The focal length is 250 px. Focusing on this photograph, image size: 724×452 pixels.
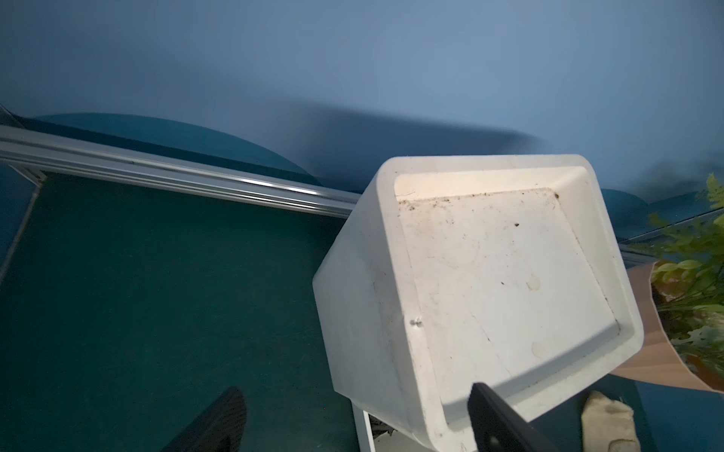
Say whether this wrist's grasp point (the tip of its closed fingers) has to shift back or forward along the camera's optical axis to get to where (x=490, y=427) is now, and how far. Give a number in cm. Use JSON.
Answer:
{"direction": "back", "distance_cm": 1.9}

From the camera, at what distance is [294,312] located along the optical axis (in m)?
0.394

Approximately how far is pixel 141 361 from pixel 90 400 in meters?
0.056

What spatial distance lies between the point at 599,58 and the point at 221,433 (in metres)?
0.402

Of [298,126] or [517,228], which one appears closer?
[517,228]

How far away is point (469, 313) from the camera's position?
20.6cm

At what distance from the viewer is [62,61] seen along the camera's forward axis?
0.814ft

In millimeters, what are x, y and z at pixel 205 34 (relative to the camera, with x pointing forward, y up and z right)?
(231, 176, -140)

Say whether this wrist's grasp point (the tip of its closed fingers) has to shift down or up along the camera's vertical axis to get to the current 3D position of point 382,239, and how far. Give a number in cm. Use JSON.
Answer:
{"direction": "up", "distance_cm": 5.0}

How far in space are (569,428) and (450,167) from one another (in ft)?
1.882

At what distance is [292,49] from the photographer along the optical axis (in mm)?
244

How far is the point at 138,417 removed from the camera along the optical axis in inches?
11.86

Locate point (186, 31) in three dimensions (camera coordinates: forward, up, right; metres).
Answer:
(0.229, 0.176, -0.155)

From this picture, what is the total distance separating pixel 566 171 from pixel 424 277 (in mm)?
205

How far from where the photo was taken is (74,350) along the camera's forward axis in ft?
0.993

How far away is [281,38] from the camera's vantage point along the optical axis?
9.23 inches

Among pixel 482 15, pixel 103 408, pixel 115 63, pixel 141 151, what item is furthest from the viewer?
pixel 141 151

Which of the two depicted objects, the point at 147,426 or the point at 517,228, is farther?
the point at 147,426

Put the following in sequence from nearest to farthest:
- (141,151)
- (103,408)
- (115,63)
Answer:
(115,63) → (103,408) → (141,151)

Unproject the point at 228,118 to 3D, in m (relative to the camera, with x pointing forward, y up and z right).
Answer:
(0.318, 0.143, -0.164)

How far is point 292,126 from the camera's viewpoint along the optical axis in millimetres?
332

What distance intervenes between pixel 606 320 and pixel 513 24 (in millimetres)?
284

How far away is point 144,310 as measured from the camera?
13.22 inches

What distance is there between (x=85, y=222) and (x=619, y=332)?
658 millimetres

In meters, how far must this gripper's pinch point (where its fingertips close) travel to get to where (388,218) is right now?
0.107

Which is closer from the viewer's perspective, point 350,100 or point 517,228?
point 517,228

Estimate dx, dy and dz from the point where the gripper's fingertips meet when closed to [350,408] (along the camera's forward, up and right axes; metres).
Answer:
(0.278, -0.184, -0.012)
